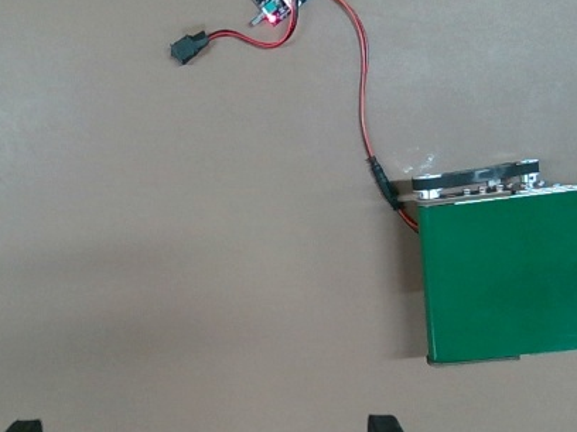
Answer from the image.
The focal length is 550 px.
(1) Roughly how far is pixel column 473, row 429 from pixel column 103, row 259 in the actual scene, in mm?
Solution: 438 mm
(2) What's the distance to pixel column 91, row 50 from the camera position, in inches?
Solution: 21.1 in
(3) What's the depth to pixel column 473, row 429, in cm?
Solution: 60.5 cm
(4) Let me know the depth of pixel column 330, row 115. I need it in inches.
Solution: 21.8 in
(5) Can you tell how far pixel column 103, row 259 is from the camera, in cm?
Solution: 56.9 cm
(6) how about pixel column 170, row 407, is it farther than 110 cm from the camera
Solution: No
